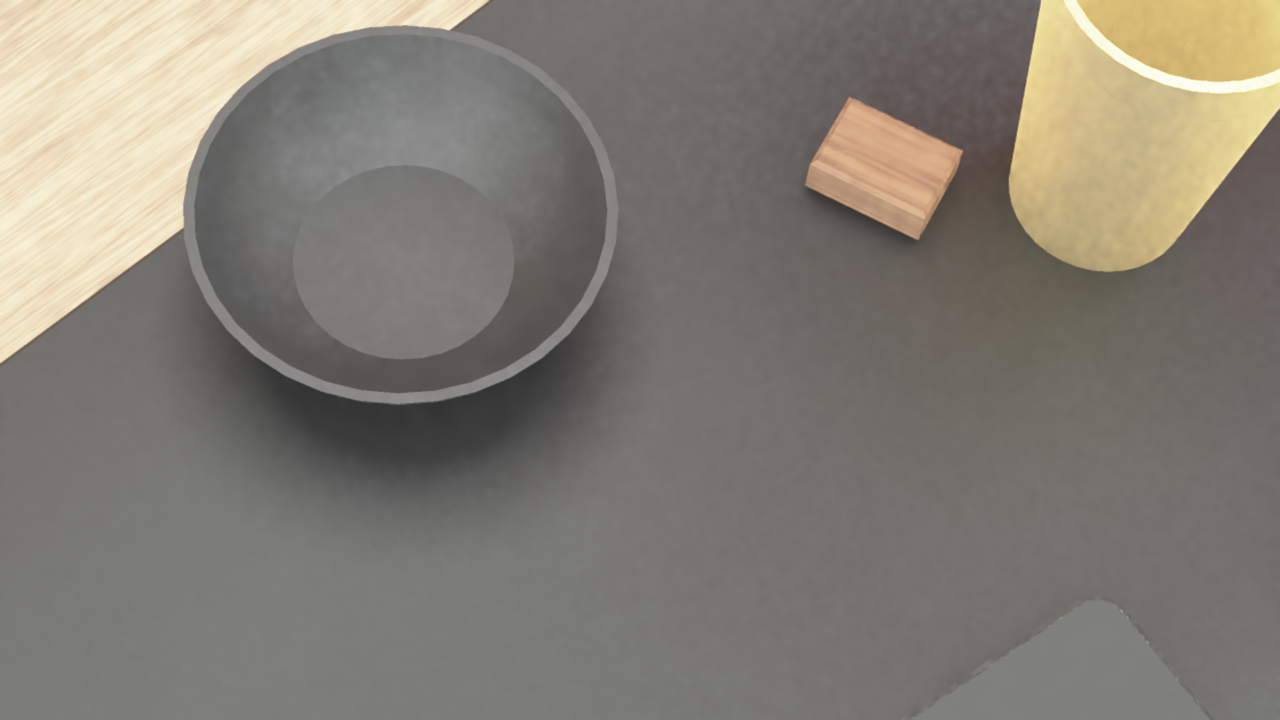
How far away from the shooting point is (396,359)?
703 millimetres

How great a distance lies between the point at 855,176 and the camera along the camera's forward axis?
72.5cm

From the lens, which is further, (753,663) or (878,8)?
(878,8)

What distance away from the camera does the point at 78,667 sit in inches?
26.08

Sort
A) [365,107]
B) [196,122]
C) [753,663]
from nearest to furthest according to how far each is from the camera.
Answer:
[753,663] → [365,107] → [196,122]

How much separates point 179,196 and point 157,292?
1.495 feet

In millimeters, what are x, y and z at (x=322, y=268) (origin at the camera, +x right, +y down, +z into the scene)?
(-89, -26, 714)

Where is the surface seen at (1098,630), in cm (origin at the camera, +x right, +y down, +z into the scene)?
(12.1, 7.2, 67.6)

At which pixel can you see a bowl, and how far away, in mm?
(400, 214), 723 mm

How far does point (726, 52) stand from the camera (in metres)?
0.759

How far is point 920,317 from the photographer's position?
72.3cm

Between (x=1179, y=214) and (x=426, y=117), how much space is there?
0.697 feet

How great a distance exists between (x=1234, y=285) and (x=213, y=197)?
29.0 centimetres

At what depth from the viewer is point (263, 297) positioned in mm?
700

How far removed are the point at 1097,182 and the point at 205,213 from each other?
240 mm

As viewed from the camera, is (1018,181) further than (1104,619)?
Yes

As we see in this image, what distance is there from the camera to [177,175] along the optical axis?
3.748 feet

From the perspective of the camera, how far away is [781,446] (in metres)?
0.703
